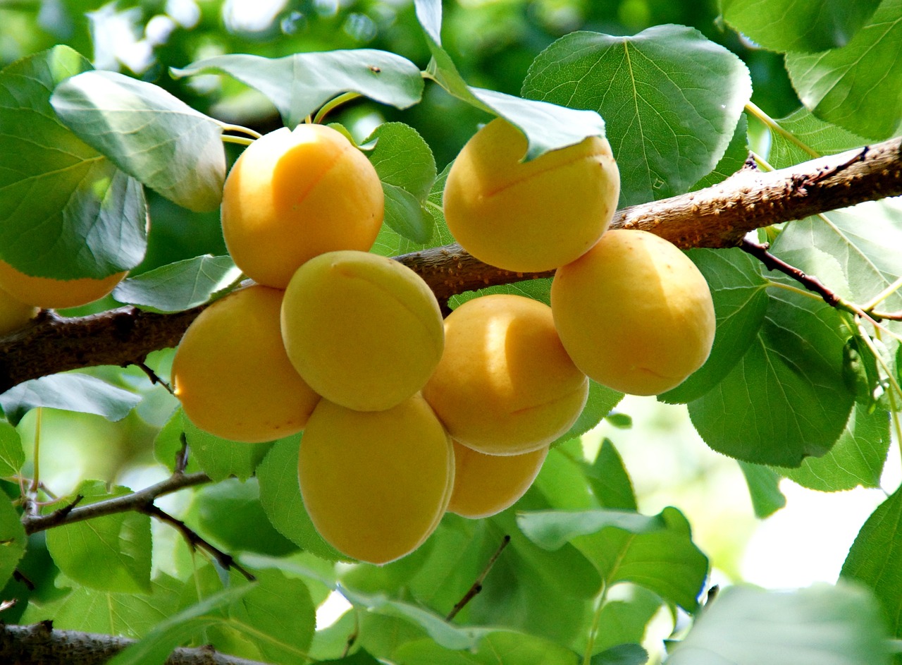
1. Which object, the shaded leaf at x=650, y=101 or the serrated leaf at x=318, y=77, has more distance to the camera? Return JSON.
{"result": "shaded leaf"}
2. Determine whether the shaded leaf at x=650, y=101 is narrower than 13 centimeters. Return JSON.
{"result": true}
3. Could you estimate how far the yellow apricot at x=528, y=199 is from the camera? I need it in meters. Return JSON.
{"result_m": 0.301}
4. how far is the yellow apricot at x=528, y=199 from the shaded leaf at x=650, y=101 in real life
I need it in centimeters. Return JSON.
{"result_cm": 8.7}
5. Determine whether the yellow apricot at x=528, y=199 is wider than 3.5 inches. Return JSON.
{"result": false}
